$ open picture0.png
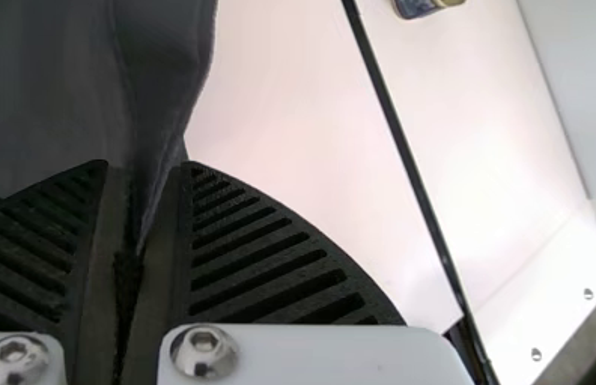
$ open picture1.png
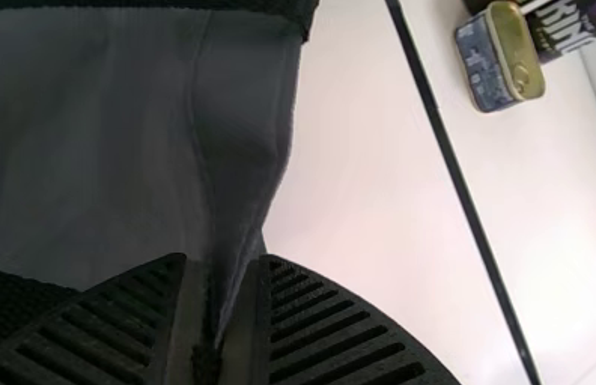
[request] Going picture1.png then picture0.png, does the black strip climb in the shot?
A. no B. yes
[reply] B
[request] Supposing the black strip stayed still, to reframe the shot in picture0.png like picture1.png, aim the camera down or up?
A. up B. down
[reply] A
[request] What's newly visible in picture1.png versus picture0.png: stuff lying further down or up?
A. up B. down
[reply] A
